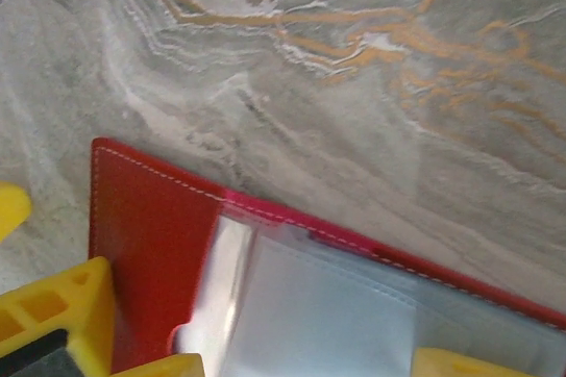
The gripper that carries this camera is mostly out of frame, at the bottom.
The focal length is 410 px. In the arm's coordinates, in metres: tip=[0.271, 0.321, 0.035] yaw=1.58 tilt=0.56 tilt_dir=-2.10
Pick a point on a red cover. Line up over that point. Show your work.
Red cover: pixel (154, 210)
Spot straight below the gripper: (330, 347)
Error right in the image ≈ -0.060 m
Error up in the image ≈ 0.032 m
Image right, in the arm's axes = (cos(yaw), sin(yaw)) = (cos(1.58), sin(1.58)) = (-0.009, 1.000)
Image up, in the arm's axes = (-sin(yaw), cos(yaw)) = (-1.000, -0.009)
Move = error right · image right + error up · image up = -0.060 · (-0.009, 1.000) + 0.032 · (-1.000, -0.009) = (-0.031, -0.060) m
Target = tip + move = (0.271, 0.321) + (-0.031, -0.060) = (0.240, 0.261) m
Length of the move = √((-0.031)² + (-0.060)²) = 0.068 m
Already lined up (within 0.02 m)? 0.068 ≥ 0.02, so no
